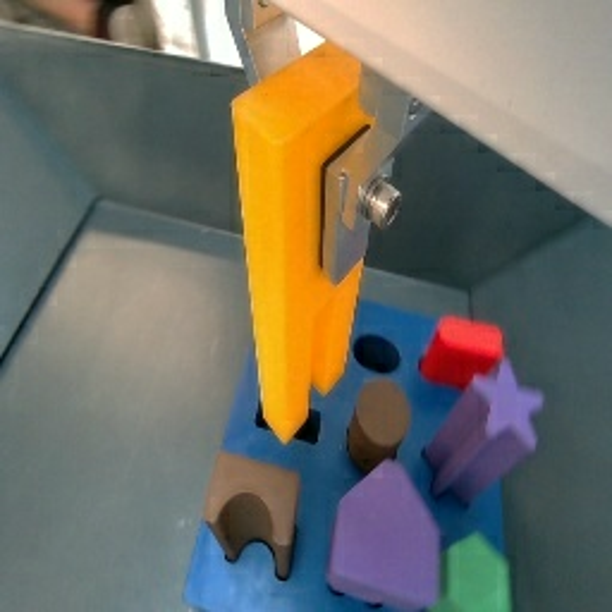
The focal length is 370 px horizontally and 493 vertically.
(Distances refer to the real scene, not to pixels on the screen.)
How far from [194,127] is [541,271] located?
39.0 cm

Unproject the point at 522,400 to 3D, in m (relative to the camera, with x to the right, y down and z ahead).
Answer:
(0.138, 0.044, 0.228)

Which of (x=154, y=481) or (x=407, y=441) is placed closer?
(x=407, y=441)

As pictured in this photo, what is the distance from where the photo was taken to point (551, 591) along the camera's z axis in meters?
0.28

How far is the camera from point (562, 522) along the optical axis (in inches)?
11.27

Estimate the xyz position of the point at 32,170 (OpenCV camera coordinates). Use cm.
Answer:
(-32.6, -12.4, 45.2)

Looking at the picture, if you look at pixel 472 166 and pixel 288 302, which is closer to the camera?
pixel 288 302

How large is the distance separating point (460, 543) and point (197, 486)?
226mm

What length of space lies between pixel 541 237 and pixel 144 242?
0.46 meters

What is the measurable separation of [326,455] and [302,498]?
0.108 feet

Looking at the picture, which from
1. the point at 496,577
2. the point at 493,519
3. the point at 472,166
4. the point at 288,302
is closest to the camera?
the point at 288,302

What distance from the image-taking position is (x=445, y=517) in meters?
0.29

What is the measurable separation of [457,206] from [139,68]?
35.8 centimetres

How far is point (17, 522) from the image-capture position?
0.33 meters

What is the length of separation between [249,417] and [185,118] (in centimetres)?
25.9

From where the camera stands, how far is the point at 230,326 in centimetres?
42.1

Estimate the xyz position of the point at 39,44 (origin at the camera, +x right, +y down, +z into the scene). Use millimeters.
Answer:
(-285, -215, 406)

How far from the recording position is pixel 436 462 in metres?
0.30

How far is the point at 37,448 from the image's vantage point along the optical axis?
14.04 inches

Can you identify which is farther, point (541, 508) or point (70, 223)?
point (70, 223)

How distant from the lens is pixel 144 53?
386 mm

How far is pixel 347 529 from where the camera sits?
0.19m

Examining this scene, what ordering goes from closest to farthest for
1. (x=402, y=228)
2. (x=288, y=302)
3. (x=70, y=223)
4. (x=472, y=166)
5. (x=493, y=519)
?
(x=288, y=302), (x=493, y=519), (x=472, y=166), (x=402, y=228), (x=70, y=223)
